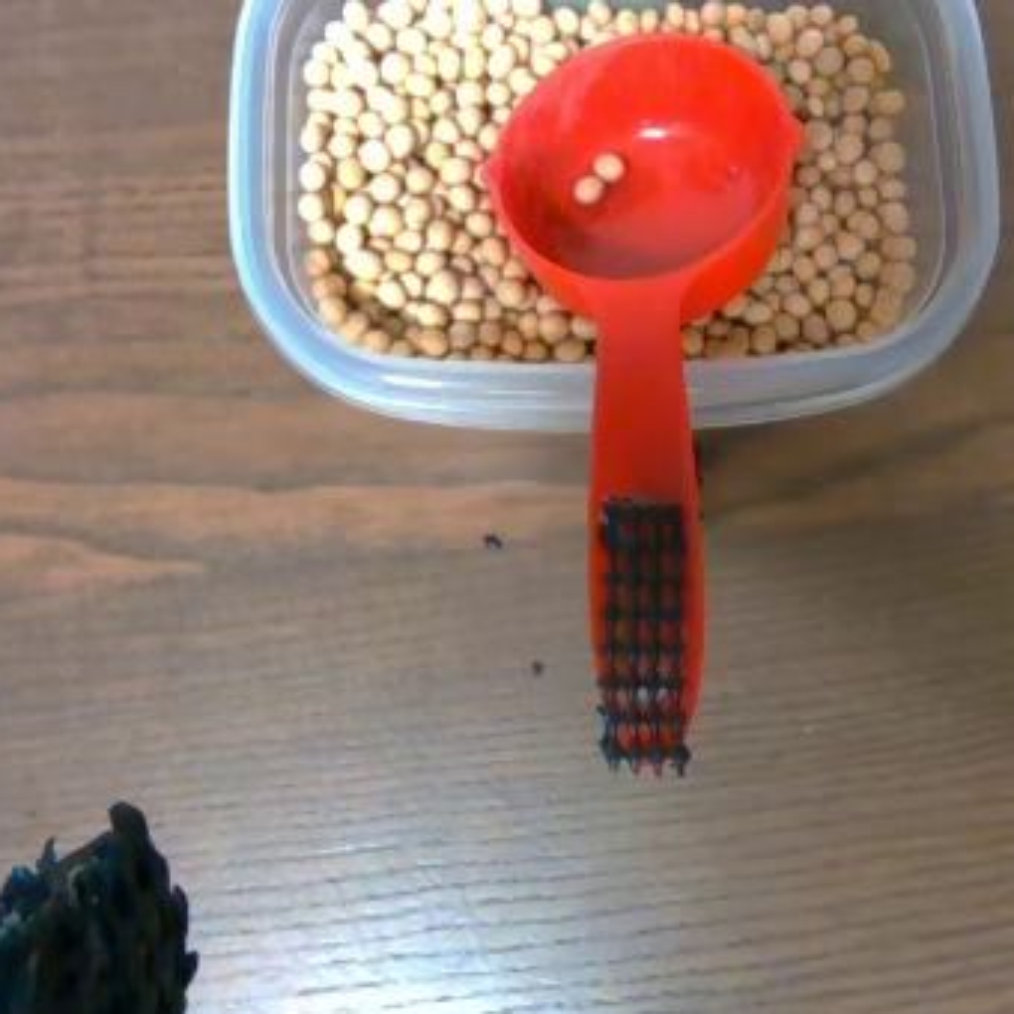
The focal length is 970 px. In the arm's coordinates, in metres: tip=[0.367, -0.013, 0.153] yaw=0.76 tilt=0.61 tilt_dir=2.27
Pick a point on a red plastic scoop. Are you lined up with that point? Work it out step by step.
Red plastic scoop: pixel (702, 147)
Spot straight below the gripper: (595, 777)
Offset right in the image ≈ 0.022 m
Offset up in the image ≈ 0.148 m
Image right, in the arm's axes = (cos(yaw), sin(yaw)) = (cos(0.76), sin(0.76)) = (0.725, 0.689)
Image up, in the arm's axes = (-sin(yaw), cos(yaw)) = (-0.689, 0.725)
Move = offset right * image right + offset up * image up = 0.022 * (0.725, 0.689) + 0.148 * (-0.689, 0.725) = (-0.086, 0.122) m
Goal = tip + move = (0.367, -0.013) + (-0.086, 0.122) = (0.281, 0.109) m
Distance to move = sqrt((-0.086)^2 + 0.122^2) = 0.149 m
Lined up (within 0.02 m)? 0.149 >= 0.02, so no
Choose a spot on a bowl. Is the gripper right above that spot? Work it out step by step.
Bowl: pixel (424, 389)
Spot straight below the gripper: (595, 777)
Offset right in the image ≈ -0.037 m
Offset up in the image ≈ 0.080 m
Image right, in the arm's axes = (cos(yaw), sin(yaw)) = (cos(0.76), sin(0.76)) = (0.725, 0.689)
Image up, in the arm's axes = (-sin(yaw), cos(yaw)) = (-0.689, 0.725)
Move = offset right * image right + offset up * image up = -0.037 * (0.725, 0.689) + 0.080 * (-0.689, 0.725) = (-0.082, 0.033) m
Goal = tip + move = (0.367, -0.013) + (-0.082, 0.033) = (0.285, 0.020) m
Distance to move = sqrt((-0.082)^2 + 0.033^2) = 0.088 m
Lined up (within 0.02 m)? 0.088 >= 0.02, so no
